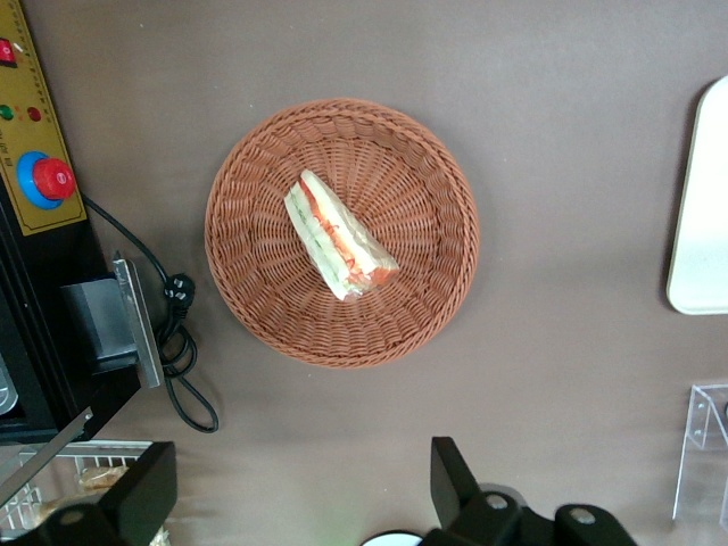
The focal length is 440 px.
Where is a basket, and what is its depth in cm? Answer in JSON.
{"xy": [432, 295], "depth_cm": 49.5}
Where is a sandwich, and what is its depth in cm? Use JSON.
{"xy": [339, 237], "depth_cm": 44.0}
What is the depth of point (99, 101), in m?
0.49
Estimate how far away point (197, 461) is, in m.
0.61
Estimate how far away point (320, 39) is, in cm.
46.2
